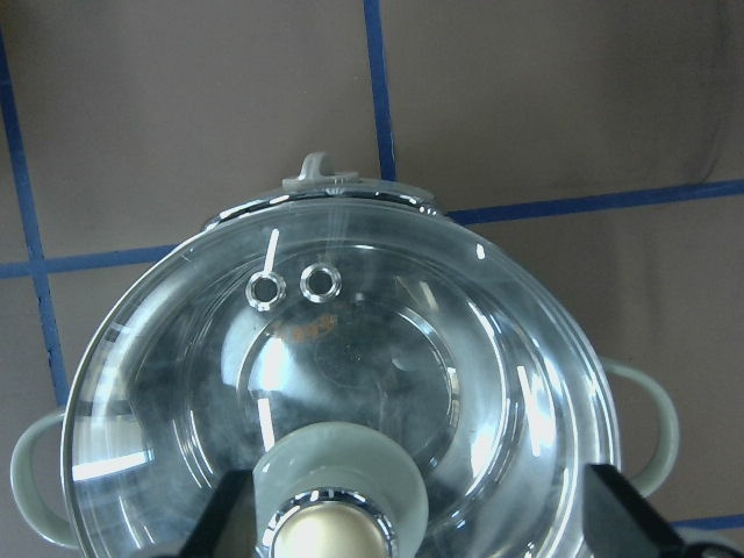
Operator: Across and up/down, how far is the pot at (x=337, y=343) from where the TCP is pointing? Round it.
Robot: 3 cm to the left, 2 cm up.
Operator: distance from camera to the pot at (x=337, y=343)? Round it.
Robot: About 27 cm.
